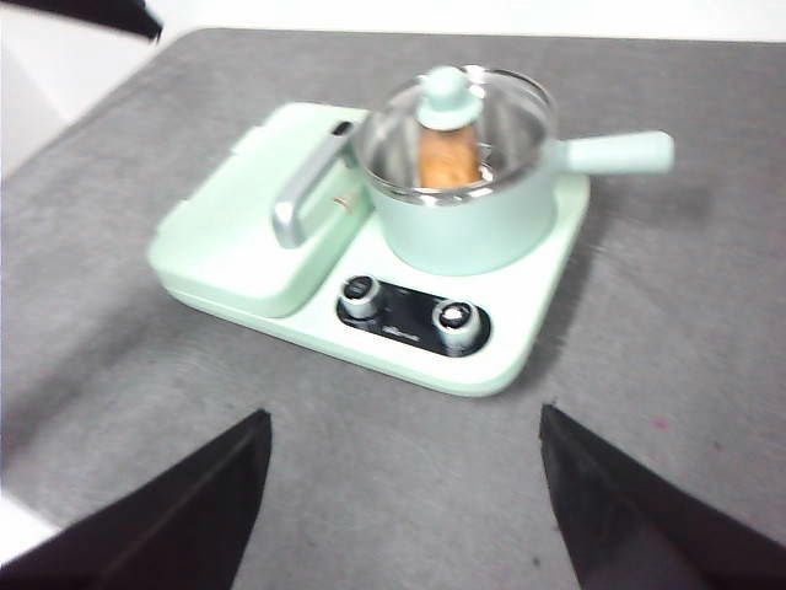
How far sideways must you move the gripper to be aligned with the knob @ column 361, row 291? Tell me briefly. Probably 3.3 cm left.
From the tips of the fingers, how far forward along the approach axis is the knob @ column 361, row 291? Tell me briefly. Estimated 30.5 cm.
